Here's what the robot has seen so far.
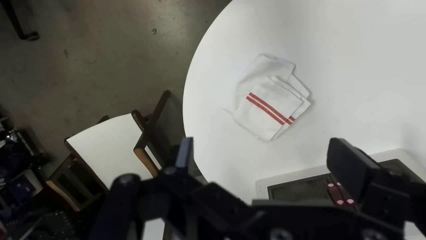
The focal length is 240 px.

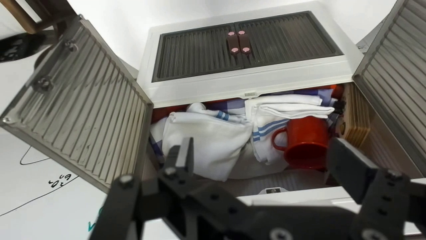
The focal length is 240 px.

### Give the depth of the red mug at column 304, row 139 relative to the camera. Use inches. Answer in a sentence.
From the viewpoint of this photo, the red mug at column 304, row 139 is 17.4 inches away.

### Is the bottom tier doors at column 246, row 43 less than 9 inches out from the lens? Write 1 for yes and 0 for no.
0

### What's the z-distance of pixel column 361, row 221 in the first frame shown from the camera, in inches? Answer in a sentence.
Pixel column 361, row 221 in the first frame shown lies at roughly 3.1 inches from the camera.

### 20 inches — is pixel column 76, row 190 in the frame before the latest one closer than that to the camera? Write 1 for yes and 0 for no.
0

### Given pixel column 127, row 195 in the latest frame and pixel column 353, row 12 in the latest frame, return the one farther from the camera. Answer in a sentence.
Out of pixel column 127, row 195 in the latest frame and pixel column 353, row 12 in the latest frame, the one further from the camera is pixel column 353, row 12 in the latest frame.

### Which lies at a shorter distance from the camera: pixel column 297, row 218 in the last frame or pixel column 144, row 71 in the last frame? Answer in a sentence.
Looking at pixel column 297, row 218 in the last frame and pixel column 144, row 71 in the last frame, the camera sits closer to pixel column 297, row 218 in the last frame.

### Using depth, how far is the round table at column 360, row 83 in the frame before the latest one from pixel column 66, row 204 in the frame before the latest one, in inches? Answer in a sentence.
From the round table at column 360, row 83 in the frame before the latest one to pixel column 66, row 204 in the frame before the latest one it is 53.0 inches.

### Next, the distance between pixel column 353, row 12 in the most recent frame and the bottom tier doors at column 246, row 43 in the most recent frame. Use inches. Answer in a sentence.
Between pixel column 353, row 12 in the most recent frame and the bottom tier doors at column 246, row 43 in the most recent frame, the distance is 12.4 inches.

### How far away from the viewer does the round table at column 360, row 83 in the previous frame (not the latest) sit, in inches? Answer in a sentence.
From the lens, the round table at column 360, row 83 in the previous frame (not the latest) is about 26.5 inches away.

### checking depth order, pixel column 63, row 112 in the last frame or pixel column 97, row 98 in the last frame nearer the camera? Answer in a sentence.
In the comparison between pixel column 63, row 112 in the last frame and pixel column 97, row 98 in the last frame, the closer to the camera is pixel column 63, row 112 in the last frame.

